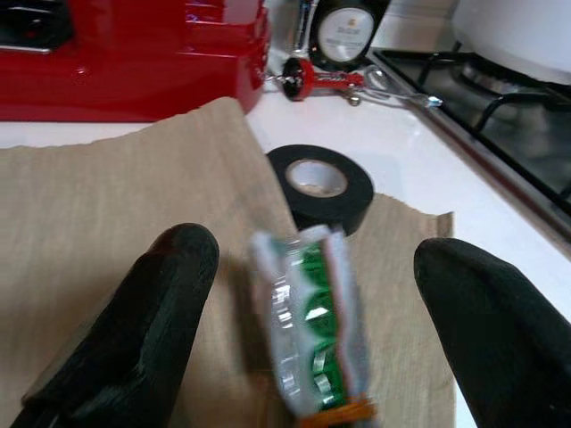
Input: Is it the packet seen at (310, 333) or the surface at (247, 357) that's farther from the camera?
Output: The surface at (247, 357)
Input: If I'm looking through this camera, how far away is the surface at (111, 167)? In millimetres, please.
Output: 221 millimetres
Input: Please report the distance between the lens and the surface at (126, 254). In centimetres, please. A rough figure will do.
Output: 17 centimetres
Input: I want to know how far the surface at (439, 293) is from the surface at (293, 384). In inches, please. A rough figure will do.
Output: 2 inches
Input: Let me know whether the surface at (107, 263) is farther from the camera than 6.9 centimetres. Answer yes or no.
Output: Yes
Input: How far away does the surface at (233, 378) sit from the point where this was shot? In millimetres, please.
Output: 132 millimetres
